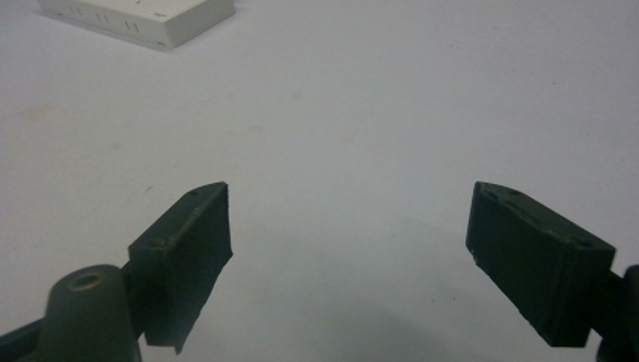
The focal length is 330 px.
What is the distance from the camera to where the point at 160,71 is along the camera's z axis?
0.276m

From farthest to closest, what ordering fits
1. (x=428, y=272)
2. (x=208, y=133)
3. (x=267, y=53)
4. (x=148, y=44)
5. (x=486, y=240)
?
(x=148, y=44), (x=267, y=53), (x=208, y=133), (x=428, y=272), (x=486, y=240)

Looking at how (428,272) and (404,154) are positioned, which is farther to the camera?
(404,154)

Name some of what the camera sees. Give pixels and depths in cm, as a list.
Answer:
- strip (146, 18): 28.7 cm

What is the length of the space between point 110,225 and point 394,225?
0.467 ft

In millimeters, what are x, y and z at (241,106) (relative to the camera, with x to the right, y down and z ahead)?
(-54, -52, 231)

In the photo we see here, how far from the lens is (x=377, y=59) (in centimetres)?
26.2

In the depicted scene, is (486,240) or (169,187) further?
(169,187)

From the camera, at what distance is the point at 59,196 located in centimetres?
18.3

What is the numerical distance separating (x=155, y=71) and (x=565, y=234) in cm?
30.1

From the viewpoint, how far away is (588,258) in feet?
0.203

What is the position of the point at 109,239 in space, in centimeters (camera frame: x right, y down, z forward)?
(-10.3, 2.9, 16.1)

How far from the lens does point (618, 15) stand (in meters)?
0.278

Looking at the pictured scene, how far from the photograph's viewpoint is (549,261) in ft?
0.219

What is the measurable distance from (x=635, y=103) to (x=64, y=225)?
33.9 centimetres

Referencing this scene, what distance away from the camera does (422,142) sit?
19.3 centimetres

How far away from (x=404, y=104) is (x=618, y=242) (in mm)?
132

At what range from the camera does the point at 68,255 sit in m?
0.156
